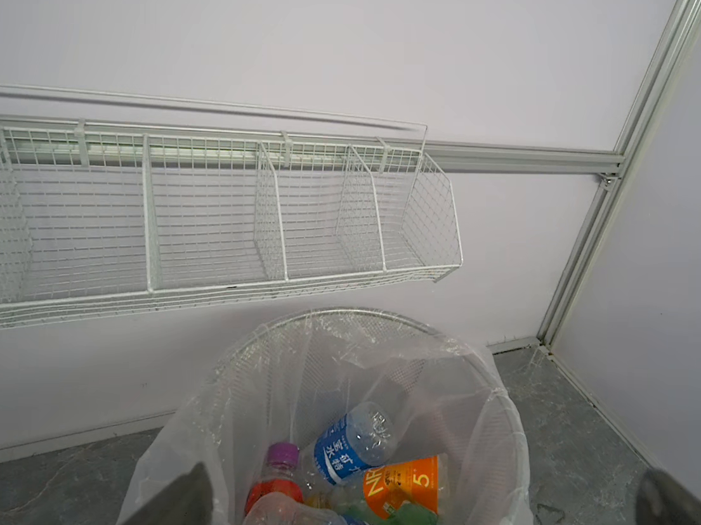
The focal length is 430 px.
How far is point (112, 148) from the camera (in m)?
0.435
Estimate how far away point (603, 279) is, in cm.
87.0
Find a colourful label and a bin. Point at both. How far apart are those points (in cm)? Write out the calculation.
Colourful label: at (338, 461), depth ≈ 45.3 cm
Bin: at (321, 361), depth ≈ 44.5 cm
Difference across the image ≈ 10.2 cm
Depth difference = 45.3 − 44.5 = 0.8 cm
Distance = √(difference across the image² + depth difference²) = √(10.2² + 0.8²) = 10.2 cm
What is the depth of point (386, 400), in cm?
47.2
